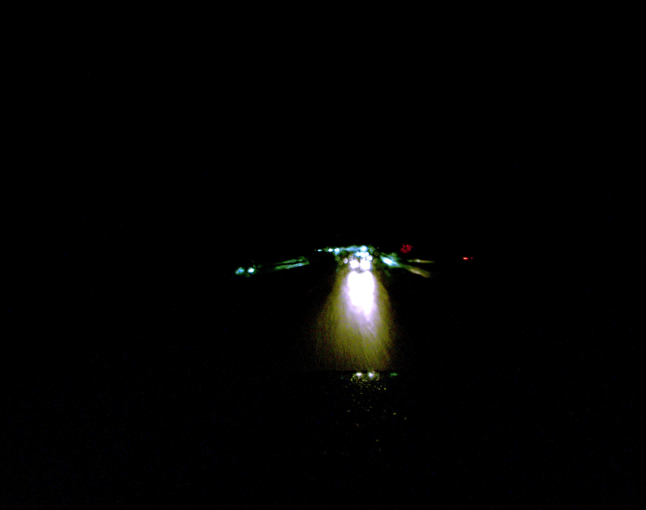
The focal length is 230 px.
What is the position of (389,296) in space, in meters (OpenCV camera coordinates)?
(2.54, 1.50, 8.84)

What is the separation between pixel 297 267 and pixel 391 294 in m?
16.5

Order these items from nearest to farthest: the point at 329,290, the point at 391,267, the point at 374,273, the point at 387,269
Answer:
the point at 329,290 < the point at 374,273 < the point at 387,269 < the point at 391,267

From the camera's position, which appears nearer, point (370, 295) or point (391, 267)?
point (370, 295)

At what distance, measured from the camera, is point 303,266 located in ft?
82.2

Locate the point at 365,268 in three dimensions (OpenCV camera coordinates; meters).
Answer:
(4.15, 1.05, 22.52)

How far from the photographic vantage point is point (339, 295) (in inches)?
362

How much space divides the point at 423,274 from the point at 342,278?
555cm

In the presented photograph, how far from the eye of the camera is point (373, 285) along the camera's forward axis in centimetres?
1166

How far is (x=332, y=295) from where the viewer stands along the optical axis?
951 centimetres

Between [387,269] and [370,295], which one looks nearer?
[370,295]

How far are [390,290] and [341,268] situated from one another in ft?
43.8

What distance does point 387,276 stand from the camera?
15834 mm

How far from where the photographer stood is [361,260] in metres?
22.3

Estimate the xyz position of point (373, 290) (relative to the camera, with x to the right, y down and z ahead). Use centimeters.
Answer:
(221, 148, 1018)

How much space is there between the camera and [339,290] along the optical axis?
34.1ft

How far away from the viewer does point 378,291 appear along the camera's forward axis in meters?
9.94

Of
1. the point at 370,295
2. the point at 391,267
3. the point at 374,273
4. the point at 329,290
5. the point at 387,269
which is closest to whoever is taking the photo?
the point at 370,295

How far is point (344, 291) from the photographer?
9.89 metres

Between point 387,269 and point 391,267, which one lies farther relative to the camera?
point 391,267

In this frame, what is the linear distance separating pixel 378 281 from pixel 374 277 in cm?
208

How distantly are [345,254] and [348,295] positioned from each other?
51.6 metres

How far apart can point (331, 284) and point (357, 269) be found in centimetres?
1029
